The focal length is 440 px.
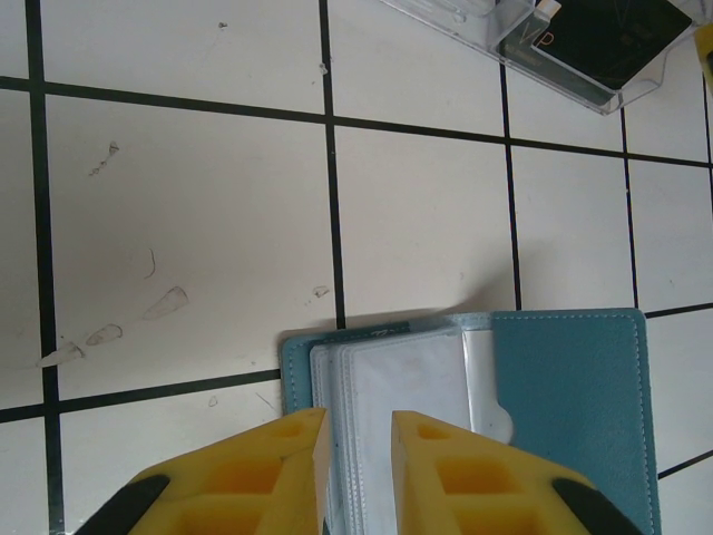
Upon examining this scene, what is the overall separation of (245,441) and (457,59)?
0.667 ft

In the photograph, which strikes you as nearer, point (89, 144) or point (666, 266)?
point (89, 144)

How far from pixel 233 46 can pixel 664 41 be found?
220 mm

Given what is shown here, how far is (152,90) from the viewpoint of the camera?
152mm

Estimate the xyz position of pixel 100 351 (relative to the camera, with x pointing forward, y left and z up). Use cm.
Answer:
(14.1, 8.2, -2.6)

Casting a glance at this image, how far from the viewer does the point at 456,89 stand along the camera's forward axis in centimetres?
21.2

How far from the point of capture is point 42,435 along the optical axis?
134 mm

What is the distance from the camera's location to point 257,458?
7.0 centimetres

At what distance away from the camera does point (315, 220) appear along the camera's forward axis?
0.177 meters

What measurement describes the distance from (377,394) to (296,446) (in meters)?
0.098

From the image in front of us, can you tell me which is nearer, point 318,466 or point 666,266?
point 318,466

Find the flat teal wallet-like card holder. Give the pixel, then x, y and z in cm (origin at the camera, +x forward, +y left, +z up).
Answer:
[568, 414], at (18.1, -8.9, -5.9)

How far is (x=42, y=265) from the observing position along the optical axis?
0.135 metres

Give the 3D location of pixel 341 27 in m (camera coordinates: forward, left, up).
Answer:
(0.185, 0.005, 0.103)

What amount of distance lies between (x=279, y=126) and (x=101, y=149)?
2.47 inches

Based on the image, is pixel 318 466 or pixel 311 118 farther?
pixel 311 118

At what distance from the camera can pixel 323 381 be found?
164 mm

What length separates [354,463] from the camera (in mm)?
162
